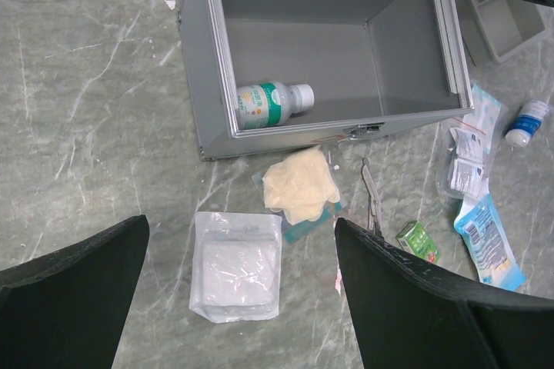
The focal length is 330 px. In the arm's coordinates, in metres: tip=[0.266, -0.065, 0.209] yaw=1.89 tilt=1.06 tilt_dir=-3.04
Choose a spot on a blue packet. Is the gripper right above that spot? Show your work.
Blue packet: pixel (478, 222)
Where the gripper would land: (178, 228)
Gap right in the picture ≈ 0.408 m
Gap up in the picture ≈ 0.013 m
Picture right, in the arm's axes = (cos(yaw), sin(yaw)) = (cos(1.89), sin(1.89)) = (-0.314, 0.949)
Picture up, in the arm's axes = (-sin(yaw), cos(yaw)) = (-0.949, -0.314)
Move = gap right × picture right + gap up × picture up = 0.408 × (-0.314, 0.949) + 0.013 × (-0.949, -0.314) = (-0.140, 0.383) m
Target = tip + move = (0.266, -0.065) + (-0.140, 0.383) = (0.126, 0.318) m
Distance to move = √((-0.140)² + 0.383²) = 0.408 m
Lined up (within 0.02 m)? 0.408 ≥ 0.02, so no
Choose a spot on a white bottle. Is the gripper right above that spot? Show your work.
White bottle: pixel (271, 100)
Where the gripper would land: (178, 228)
Gap right in the picture ≈ 0.077 m
Gap up in the picture ≈ 0.125 m
Picture right, in the arm's axes = (cos(yaw), sin(yaw)) = (cos(1.89), sin(1.89)) = (-0.314, 0.949)
Picture up, in the arm's axes = (-sin(yaw), cos(yaw)) = (-0.949, -0.314)
Move = gap right × picture right + gap up × picture up = 0.077 × (-0.314, 0.949) + 0.125 × (-0.949, -0.314) = (-0.143, 0.034) m
Target = tip + move = (0.266, -0.065) + (-0.143, 0.034) = (0.123, -0.031) m
Distance to move = √((-0.143)² + 0.034²) = 0.147 m
Lined up (within 0.02 m)? 0.147 ≥ 0.02, so no
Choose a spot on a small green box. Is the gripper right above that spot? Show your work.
Small green box: pixel (414, 238)
Where the gripper would land: (178, 228)
Gap right in the picture ≈ 0.289 m
Gap up in the picture ≈ -0.009 m
Picture right, in the arm's axes = (cos(yaw), sin(yaw)) = (cos(1.89), sin(1.89)) = (-0.314, 0.949)
Picture up, in the arm's axes = (-sin(yaw), cos(yaw)) = (-0.949, -0.314)
Move = gap right × picture right + gap up × picture up = 0.289 × (-0.314, 0.949) + (-0.009) × (-0.949, -0.314) = (-0.082, 0.277) m
Target = tip + move = (0.266, -0.065) + (-0.082, 0.277) = (0.184, 0.212) m
Distance to move = √((-0.082)² + 0.277²) = 0.289 m
Lined up (within 0.02 m)? 0.289 ≥ 0.02, so no
